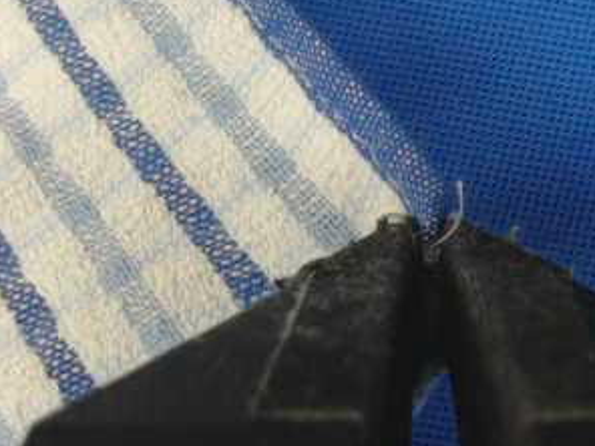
measured depth of the spot at pixel (x=127, y=238) (centimetres): 19.7
depth to the spot at pixel (x=447, y=139) (centimetres): 21.2
sensor-to-towel located at (x=13, y=101) distance (centimetres): 20.5
